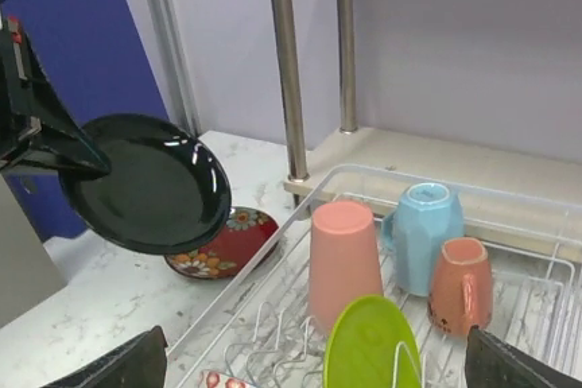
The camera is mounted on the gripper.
If this photo were rotated 180 degrees, would the black plate at (163, 201) end up left of centre? Answer in JSON. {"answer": "no"}
If something struck the black plate at (163, 201) on its left as seen in the photo, would the black plate at (163, 201) move toward the middle or the edge of the frame? Answer in JSON. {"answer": "the middle"}
